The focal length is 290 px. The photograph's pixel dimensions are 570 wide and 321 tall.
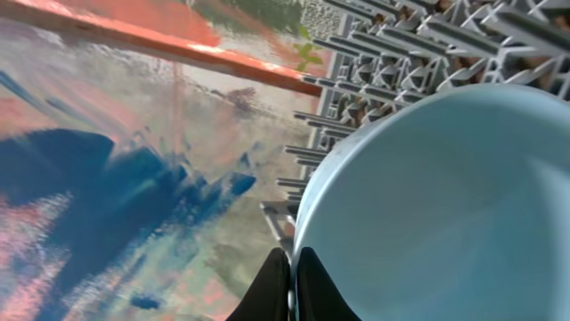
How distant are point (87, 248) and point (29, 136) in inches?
8.89

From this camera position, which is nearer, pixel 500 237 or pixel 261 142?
pixel 500 237

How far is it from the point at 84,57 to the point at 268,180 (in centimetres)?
37.9

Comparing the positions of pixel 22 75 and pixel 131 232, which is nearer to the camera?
pixel 22 75

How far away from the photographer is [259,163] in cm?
59.0

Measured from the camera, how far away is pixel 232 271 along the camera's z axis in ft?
2.192

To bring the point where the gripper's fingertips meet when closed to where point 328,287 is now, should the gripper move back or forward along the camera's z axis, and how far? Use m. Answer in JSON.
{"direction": "back", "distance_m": 0.029}

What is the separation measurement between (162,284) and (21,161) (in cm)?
35.1

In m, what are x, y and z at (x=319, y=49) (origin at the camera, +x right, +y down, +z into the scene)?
(0.061, -0.209, 0.542)

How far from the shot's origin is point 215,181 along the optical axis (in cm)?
57.7

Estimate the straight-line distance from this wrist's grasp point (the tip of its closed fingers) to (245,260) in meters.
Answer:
0.612

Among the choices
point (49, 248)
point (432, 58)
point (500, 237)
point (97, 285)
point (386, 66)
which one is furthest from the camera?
point (97, 285)

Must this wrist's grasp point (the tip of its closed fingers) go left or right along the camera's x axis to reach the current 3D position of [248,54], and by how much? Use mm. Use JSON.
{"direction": "left", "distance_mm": 67}

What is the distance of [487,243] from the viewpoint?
13.2cm

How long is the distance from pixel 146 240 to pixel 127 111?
25.9 centimetres

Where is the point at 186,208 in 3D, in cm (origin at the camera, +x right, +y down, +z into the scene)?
(-20.1, 9.5, 57.9)

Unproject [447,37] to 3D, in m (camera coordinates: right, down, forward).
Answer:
(0.119, -0.091, 0.212)

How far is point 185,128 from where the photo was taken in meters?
0.525

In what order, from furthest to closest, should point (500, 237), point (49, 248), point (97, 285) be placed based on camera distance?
point (97, 285)
point (49, 248)
point (500, 237)

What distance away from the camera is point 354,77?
41.5cm

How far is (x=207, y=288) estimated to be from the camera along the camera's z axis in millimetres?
667

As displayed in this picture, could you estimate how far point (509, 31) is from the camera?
0.167 metres

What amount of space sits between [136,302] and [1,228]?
28.4 centimetres

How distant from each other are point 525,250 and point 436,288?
0.042 m

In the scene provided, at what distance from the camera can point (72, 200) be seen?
1.668 feet

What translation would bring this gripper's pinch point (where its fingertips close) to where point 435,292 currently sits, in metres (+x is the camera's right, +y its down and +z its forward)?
(0.072, 0.029, 0.042)

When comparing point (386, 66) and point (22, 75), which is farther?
point (22, 75)
